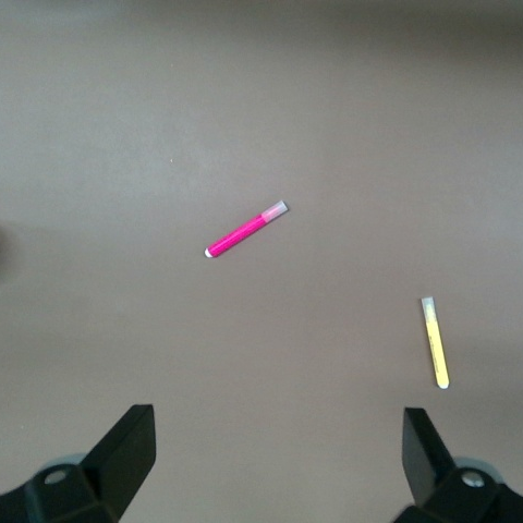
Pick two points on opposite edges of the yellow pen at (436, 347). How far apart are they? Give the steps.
Actual size ≈ 13.5 cm
Edge pixels: (426, 297), (444, 388)
Size in the image = √((444 − 426)² + (388 − 297)²) = 93 px
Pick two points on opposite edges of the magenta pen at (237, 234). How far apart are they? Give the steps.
Actual size ≈ 13.5 cm
Edge pixels: (206, 255), (284, 204)
Size in the image = √((284 − 206)² + (255 − 204)²) = 93 px
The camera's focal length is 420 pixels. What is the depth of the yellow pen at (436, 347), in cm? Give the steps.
Distance = focal length × actual size ÷ size in the image = 420 × 13.5 ÷ 93 = 61.0 cm
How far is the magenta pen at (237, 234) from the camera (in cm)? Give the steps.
Distance = focal length × actual size ÷ size in the image = 420 × 13.5 ÷ 93 = 61.0 cm
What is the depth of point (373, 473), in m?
0.623
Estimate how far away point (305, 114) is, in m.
0.596
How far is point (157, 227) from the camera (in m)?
0.616
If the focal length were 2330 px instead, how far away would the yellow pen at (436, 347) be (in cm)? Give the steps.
Distance = focal length × actual size ÷ size in the image = 2330 × 13.5 ÷ 93 = 338.2 cm
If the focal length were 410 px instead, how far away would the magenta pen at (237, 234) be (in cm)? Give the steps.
Distance = focal length × actual size ÷ size in the image = 410 × 13.5 ÷ 93 = 59.5 cm
